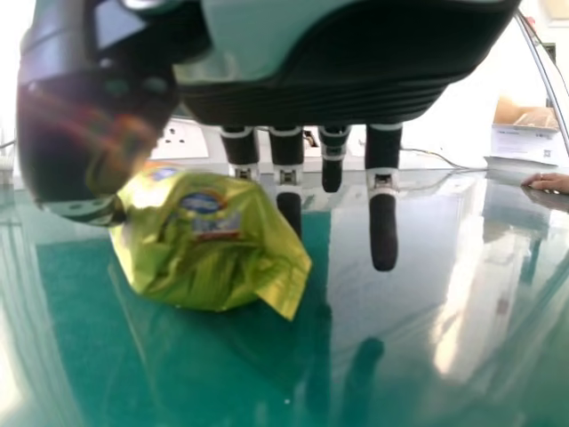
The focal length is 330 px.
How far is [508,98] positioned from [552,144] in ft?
0.853

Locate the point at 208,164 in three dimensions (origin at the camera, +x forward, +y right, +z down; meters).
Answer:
(0.515, -0.150, -0.079)

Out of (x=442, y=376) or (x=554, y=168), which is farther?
(x=554, y=168)

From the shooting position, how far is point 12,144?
404 mm

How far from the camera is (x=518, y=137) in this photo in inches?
37.19

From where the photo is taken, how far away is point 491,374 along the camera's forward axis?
0.323 feet

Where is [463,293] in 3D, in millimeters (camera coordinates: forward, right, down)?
(164, 85, 42)

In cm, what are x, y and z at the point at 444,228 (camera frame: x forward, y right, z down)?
(29.1, 12.9, 1.3)

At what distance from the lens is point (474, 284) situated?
0.176 metres

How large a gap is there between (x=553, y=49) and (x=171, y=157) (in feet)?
10.746

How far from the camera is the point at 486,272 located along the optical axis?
0.626ft

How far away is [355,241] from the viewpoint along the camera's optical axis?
0.243 metres

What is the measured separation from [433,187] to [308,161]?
236 mm

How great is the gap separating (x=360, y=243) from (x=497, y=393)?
6.24 inches

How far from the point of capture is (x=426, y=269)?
195 millimetres

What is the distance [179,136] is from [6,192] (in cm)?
28.0

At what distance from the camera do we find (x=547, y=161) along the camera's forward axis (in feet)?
2.917

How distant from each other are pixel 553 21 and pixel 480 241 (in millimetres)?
3204

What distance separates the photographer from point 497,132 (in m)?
1.001
